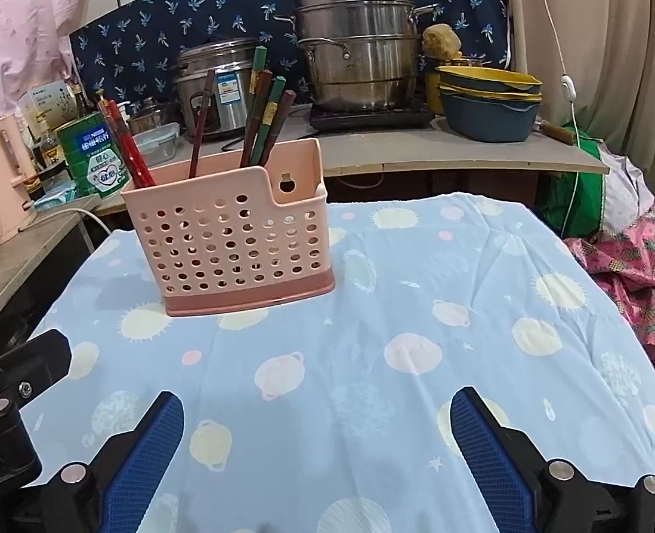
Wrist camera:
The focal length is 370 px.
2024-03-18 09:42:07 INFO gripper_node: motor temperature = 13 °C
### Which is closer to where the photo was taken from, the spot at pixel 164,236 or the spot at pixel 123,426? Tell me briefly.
The spot at pixel 123,426, it seems.

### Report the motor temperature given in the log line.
13 °C

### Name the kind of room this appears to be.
It looks like a kitchen or a home cooking area.

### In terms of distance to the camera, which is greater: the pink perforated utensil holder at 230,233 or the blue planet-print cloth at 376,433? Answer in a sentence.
The pink perforated utensil holder is deeper.

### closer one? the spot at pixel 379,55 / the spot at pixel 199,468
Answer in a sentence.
The spot at pixel 199,468 is nearer the lens.

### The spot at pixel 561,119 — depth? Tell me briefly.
Roughly 93.8 centimetres.

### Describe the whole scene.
A pink basket with holes in its sides holds several slim sticks on a table covered by a light blue cloth with a space pattern. Behind it, a worktop holds metal pots, stacked basins, a green tin and other household items. Two dark gripper fingers with blue pads reach in from the bottom of the view.

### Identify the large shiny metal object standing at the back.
It is a stacked stainless steel pot that looks like a steamer.

